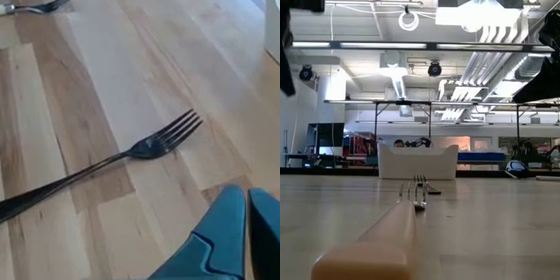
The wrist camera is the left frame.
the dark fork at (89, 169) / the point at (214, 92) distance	14cm
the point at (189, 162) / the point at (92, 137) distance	9cm
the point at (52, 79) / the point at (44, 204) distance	15cm
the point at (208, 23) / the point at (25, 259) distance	31cm
